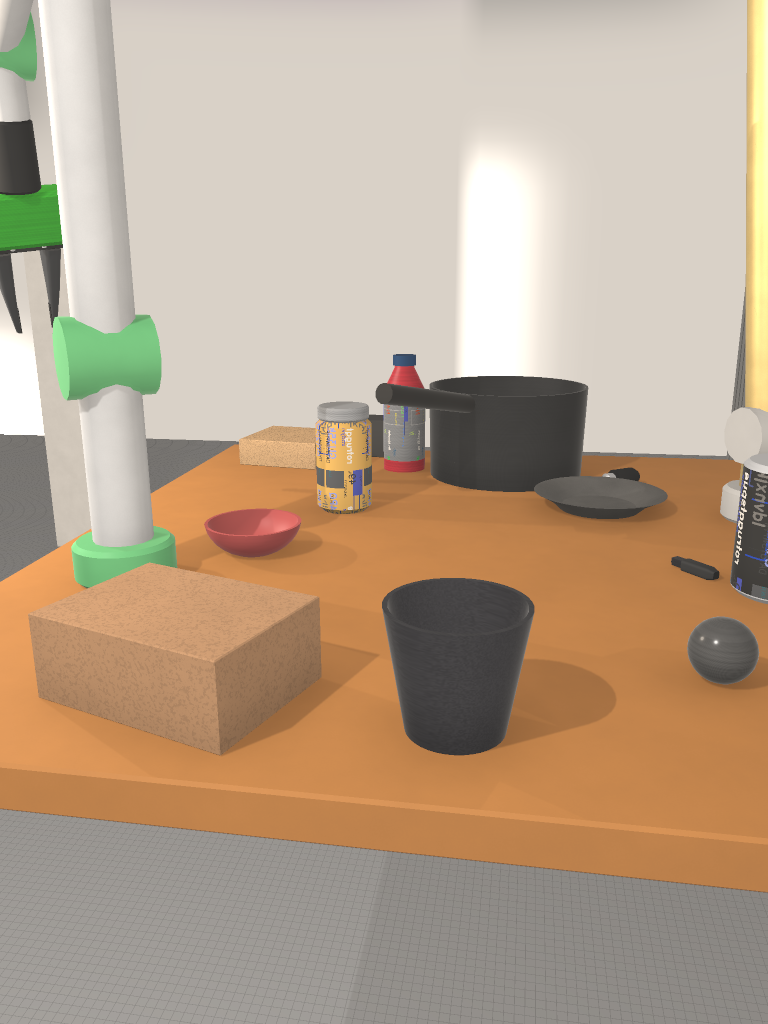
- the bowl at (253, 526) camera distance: 83 cm.
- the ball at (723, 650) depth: 52 cm.
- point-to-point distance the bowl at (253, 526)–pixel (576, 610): 34 cm.
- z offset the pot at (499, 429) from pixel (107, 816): 54 cm.
